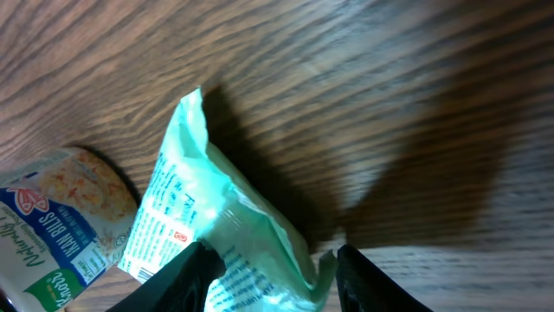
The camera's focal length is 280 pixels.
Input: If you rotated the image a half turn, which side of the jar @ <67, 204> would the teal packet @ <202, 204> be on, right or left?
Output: Left.
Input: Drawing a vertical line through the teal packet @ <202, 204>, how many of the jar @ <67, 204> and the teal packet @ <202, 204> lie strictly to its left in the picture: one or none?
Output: One.
